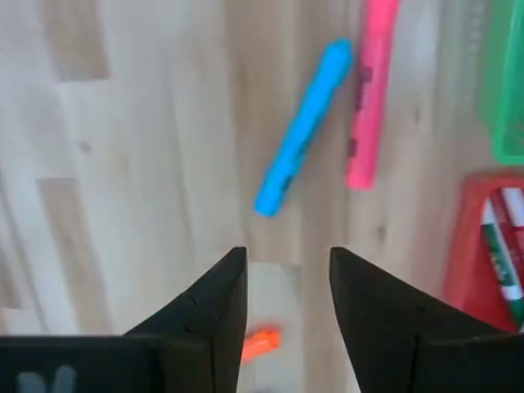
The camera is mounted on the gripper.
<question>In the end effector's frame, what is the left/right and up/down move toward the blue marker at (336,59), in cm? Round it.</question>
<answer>4 cm right, then 6 cm up.</answer>
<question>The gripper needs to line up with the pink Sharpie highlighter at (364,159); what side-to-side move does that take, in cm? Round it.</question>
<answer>6 cm right.</answer>
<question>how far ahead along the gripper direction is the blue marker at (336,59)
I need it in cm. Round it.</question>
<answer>13 cm.</answer>
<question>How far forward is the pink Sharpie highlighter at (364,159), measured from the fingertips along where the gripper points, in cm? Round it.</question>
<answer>12 cm.</answer>
